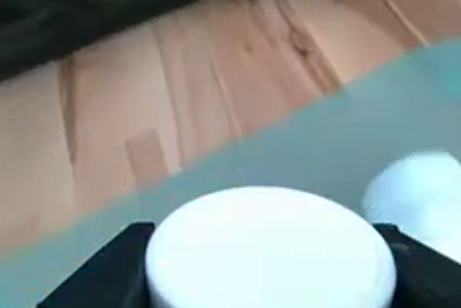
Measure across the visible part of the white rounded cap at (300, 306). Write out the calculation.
Actual span ≈ 3.0 cm
Edges: (152, 306), (389, 306)
Span in pixels = 389 − 152 = 237 px
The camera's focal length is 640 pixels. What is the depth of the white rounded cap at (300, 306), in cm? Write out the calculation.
Distance = focal length × actual span ÷ span in pixels = 640 × 3.0 ÷ 237 = 8.1 cm
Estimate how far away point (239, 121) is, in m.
0.29
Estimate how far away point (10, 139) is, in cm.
33.1
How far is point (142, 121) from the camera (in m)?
0.31
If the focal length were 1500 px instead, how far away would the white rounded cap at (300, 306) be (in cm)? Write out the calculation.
Distance = focal length × actual span ÷ span in pixels = 1500 × 3.0 ÷ 237 = 19.0 cm
